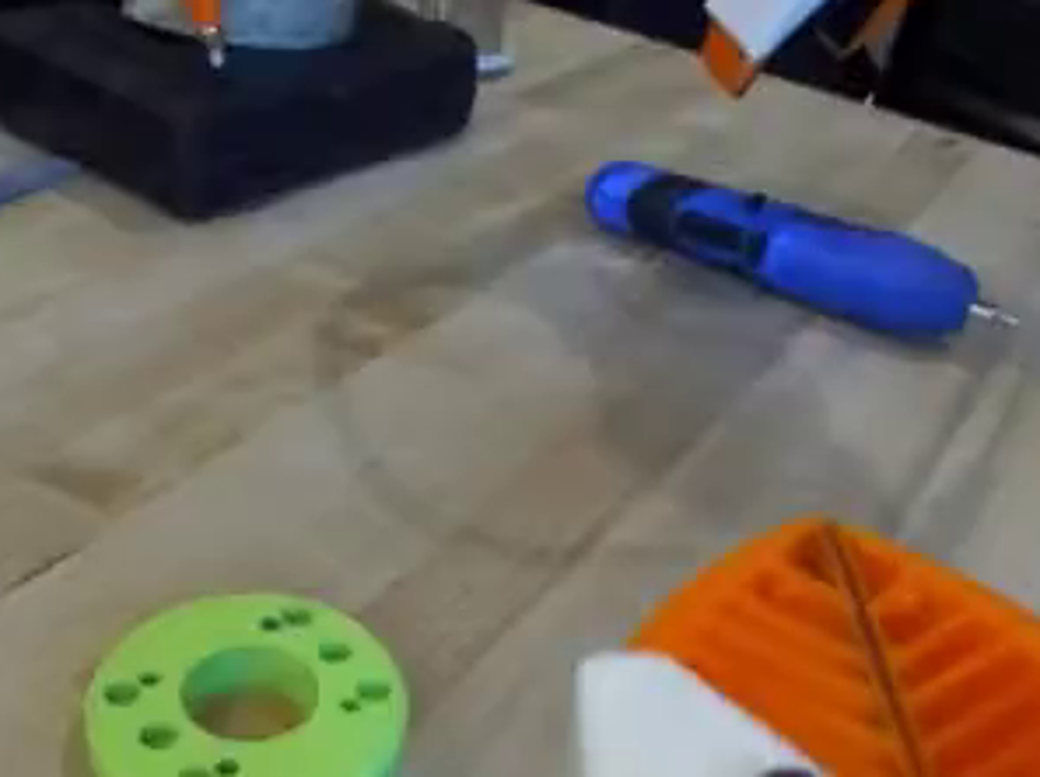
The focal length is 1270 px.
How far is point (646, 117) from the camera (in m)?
0.853
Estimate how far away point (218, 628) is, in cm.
37.7
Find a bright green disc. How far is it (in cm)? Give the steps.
Location: (243, 698)
Opposite edges: (85, 728), (404, 728)
Apparent size = 404 - 85 = 319 px
Real size ≈ 8.5 cm
Depth = focal length · real size / apparent size = 1270 · 8.5 / 319 = 33.8 cm
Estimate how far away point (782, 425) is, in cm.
55.4
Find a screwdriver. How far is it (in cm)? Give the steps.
Location: (866, 274)
Opposite edges: (588, 183), (1014, 325)
Apparent size = √((1014 - 588)² + (325 - 183)²) = 449 px
Real size ≈ 23.4 cm
Depth = focal length · real size / apparent size = 1270 · 23.4 / 449 = 66.2 cm
